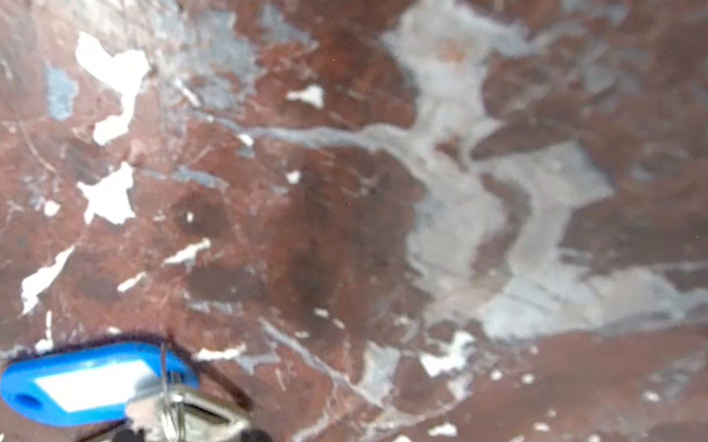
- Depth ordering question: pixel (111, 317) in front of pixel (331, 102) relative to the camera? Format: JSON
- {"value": false}
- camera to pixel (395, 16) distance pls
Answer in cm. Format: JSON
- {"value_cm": 7.5}
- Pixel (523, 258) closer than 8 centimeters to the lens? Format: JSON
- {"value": false}
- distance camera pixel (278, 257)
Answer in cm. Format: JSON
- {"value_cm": 10.3}
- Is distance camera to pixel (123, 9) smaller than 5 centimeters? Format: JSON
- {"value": false}
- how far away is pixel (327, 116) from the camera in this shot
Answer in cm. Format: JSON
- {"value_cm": 8.4}
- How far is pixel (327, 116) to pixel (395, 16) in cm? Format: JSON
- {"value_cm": 1.6}
